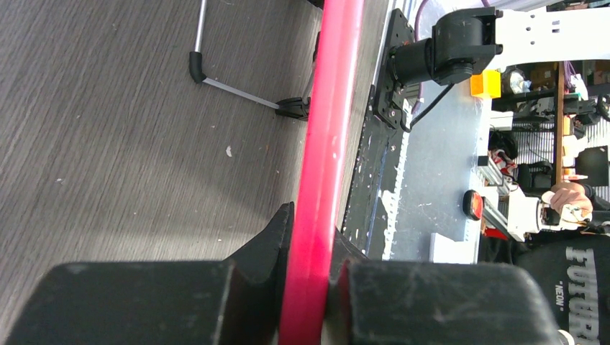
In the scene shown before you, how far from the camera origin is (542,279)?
948mm

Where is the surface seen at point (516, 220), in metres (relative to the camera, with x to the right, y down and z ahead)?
(0.658, 0.142, 0.958)

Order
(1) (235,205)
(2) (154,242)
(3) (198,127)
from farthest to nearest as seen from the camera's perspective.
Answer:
1. (1) (235,205)
2. (3) (198,127)
3. (2) (154,242)

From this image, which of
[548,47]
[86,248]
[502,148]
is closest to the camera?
[86,248]

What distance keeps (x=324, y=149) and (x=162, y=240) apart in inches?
9.00

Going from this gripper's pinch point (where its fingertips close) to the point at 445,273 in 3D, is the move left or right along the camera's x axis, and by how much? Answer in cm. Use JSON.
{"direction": "right", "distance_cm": 1.8}

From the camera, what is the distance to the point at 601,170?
2216 millimetres

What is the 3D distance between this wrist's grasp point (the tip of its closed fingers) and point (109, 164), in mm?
159

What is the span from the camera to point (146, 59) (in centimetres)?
24.2

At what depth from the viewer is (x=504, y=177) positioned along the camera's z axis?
922mm

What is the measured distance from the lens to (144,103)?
0.241 m

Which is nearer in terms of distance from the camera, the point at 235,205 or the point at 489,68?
the point at 235,205

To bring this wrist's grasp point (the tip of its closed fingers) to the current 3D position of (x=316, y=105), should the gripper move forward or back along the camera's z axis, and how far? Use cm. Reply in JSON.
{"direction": "back", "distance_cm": 8.5}

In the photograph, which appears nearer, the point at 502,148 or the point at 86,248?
the point at 86,248

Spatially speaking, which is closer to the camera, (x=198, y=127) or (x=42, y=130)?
(x=42, y=130)

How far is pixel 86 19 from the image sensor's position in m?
0.214

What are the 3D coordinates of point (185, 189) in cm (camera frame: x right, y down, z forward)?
(-10.1, 1.3, 26.3)

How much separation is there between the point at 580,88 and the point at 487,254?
8.091ft

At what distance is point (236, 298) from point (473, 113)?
0.926 m

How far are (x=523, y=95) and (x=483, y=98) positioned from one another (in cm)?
263.4

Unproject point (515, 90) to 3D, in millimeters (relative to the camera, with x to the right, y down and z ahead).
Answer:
(1990, -798, 2907)

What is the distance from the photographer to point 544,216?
956 mm

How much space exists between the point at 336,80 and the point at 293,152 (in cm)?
29.1

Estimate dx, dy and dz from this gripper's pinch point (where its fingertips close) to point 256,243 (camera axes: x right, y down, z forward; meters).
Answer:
(-0.012, 0.003, -0.054)

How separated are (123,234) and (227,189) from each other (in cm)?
9.4

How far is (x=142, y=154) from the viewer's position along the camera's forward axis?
0.240 m

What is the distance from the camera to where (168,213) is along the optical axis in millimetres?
253
